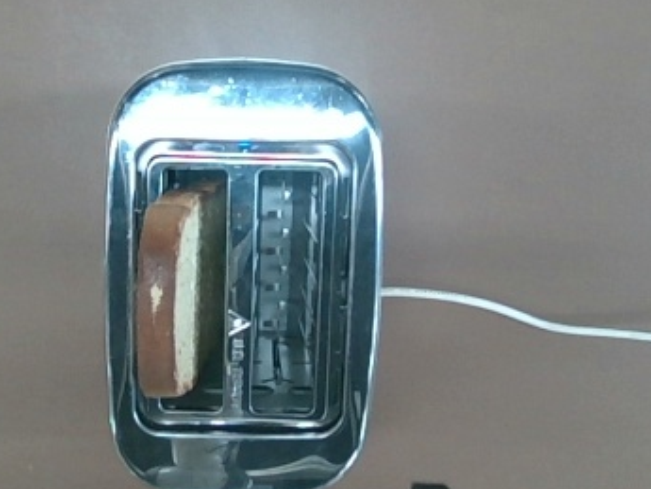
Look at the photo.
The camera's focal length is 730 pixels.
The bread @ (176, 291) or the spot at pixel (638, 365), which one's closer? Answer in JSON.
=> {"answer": "bread @ (176, 291)"}
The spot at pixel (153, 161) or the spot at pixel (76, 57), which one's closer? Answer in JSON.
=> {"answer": "spot at pixel (153, 161)"}
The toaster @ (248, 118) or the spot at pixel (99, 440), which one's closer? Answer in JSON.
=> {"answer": "toaster @ (248, 118)"}
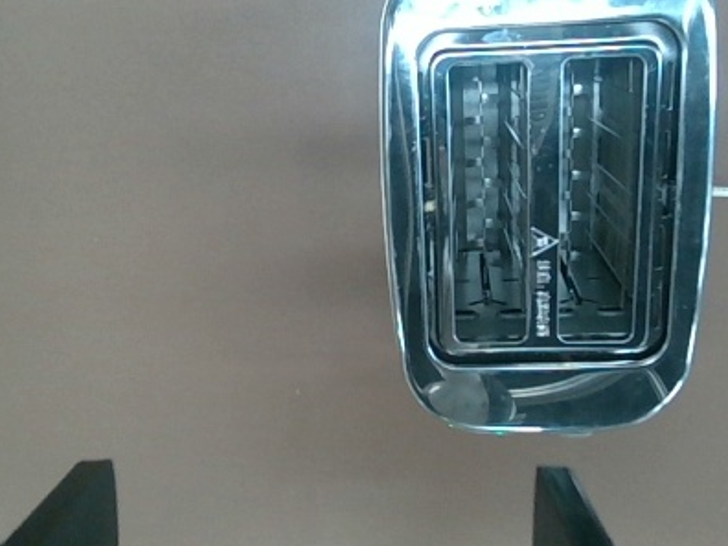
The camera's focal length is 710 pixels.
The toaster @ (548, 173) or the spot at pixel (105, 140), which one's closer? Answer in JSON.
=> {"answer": "toaster @ (548, 173)"}
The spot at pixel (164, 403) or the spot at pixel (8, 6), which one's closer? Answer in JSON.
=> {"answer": "spot at pixel (8, 6)"}
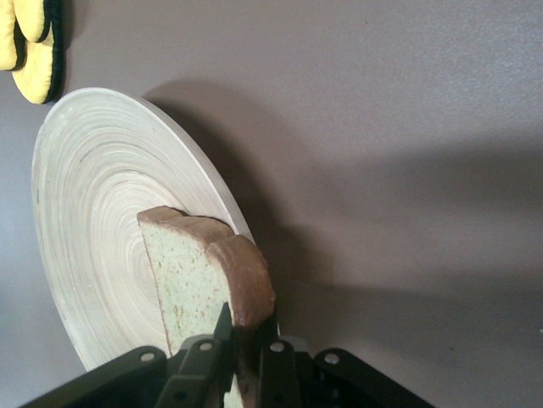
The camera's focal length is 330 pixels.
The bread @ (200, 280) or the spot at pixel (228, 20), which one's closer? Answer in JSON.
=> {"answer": "bread @ (200, 280)"}
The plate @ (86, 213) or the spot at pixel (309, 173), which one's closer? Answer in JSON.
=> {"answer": "spot at pixel (309, 173)"}
